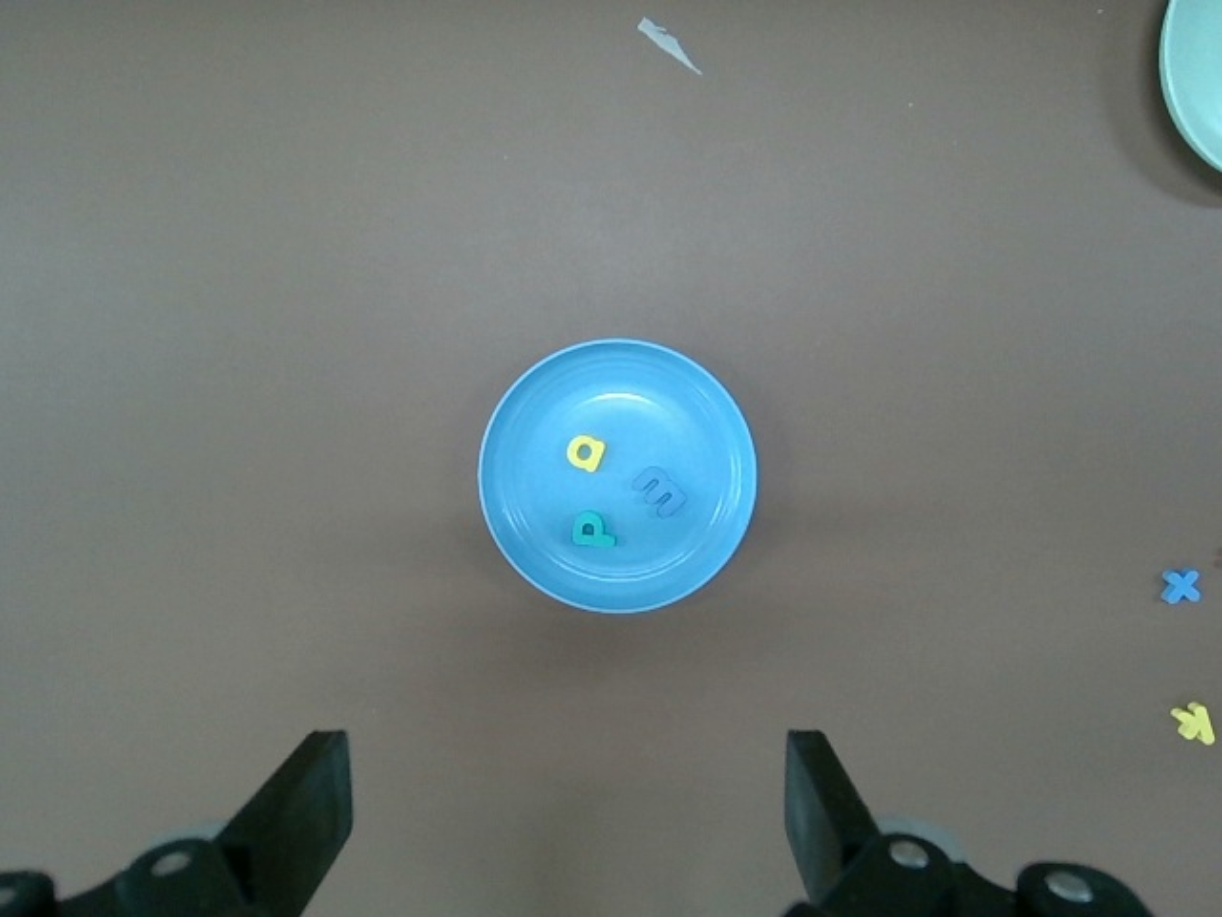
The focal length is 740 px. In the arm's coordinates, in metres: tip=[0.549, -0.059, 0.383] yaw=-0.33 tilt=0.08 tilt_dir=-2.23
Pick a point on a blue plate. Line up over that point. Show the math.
Blue plate: pixel (617, 453)
Going straight down, the gripper lands at: (617, 463)
Error right in the picture ≈ 0.000 m
Error up in the picture ≈ 0.007 m
Picture right, in the arm's axes = (cos(yaw), sin(yaw)) = (cos(-0.33), sin(-0.33)) = (0.946, -0.324)
Picture up, in the arm's axes = (-sin(yaw), cos(yaw)) = (0.324, 0.946)
Move = error right * picture right + error up * picture up = 0.000 * (0.946, -0.324) + 0.007 * (0.324, 0.946) = (0.002, 0.007) m
New position = tip + move = (0.549, -0.059) + (0.002, 0.007) = (0.551, -0.052) m
Length of the move = sqrt(0.002^2 + 0.007^2) = 0.007 m
Lined up before the move (within 0.02 m)? 0.007 < 0.02, so yes
